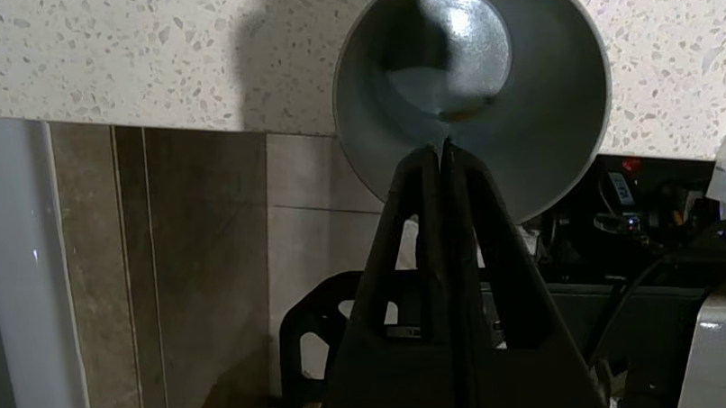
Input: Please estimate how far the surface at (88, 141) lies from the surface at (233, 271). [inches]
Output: Approx. 20.0 in.
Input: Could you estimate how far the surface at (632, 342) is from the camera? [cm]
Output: Approx. 33.2 cm.
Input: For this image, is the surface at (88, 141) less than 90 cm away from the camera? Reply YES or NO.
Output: YES.
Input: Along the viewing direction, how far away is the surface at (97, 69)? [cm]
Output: Approx. 27.8 cm.
